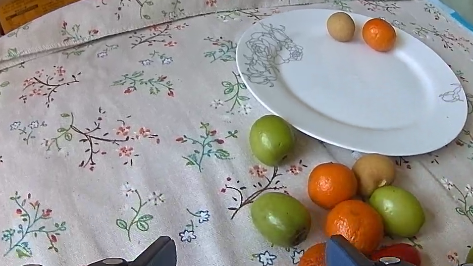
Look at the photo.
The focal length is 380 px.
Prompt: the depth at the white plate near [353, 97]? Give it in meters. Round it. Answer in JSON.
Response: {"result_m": 0.29}

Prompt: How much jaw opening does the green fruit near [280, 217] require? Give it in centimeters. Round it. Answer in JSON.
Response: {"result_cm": 3}

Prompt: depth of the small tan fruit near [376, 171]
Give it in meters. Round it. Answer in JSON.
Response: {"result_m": 0.22}

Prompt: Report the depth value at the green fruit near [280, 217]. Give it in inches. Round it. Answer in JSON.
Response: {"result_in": 8}

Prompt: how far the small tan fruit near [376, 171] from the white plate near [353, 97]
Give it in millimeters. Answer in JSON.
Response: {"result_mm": 92}

